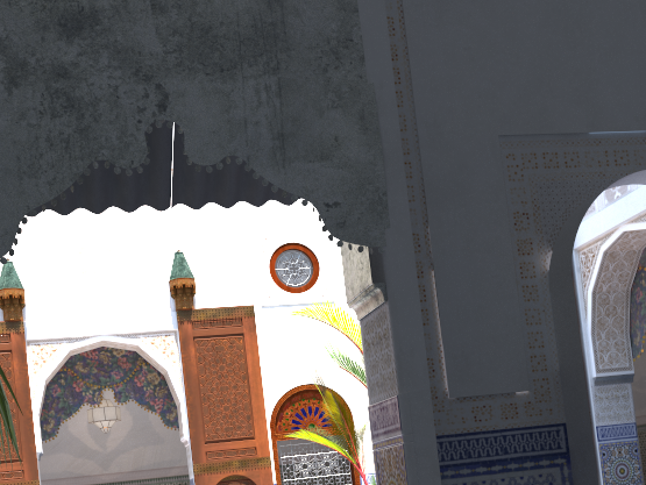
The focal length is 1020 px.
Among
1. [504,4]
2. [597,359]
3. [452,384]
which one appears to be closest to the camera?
[452,384]

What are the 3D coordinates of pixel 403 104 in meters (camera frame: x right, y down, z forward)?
(0.24, -0.40, 3.18)

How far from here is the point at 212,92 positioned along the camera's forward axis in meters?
2.74

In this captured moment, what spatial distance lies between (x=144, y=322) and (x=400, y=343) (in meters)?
5.00

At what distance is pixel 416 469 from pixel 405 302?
0.44m

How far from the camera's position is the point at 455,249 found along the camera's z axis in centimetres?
309

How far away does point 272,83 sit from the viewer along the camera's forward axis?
2769 mm

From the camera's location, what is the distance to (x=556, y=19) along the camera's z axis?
3.37 metres

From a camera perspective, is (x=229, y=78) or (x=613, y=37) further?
(x=613, y=37)

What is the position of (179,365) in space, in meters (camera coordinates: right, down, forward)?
(-1.05, 0.89, 7.43)

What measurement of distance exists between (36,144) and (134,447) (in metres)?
7.25

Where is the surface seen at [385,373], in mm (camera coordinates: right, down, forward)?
(171, 353, 2757)

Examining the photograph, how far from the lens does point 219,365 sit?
7439 mm

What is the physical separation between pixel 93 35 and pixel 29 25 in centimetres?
16

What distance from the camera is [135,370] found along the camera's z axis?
761cm

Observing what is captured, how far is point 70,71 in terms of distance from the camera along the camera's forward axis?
8.72ft

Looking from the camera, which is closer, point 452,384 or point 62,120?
point 62,120

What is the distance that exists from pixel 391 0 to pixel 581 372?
125 cm

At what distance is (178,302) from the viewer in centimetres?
748

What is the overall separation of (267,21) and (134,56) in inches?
14.2

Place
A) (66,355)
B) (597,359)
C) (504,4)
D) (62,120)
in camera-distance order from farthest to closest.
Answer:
(66,355) > (597,359) > (504,4) > (62,120)

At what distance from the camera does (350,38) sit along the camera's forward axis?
2.87m

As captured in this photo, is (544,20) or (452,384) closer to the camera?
(452,384)
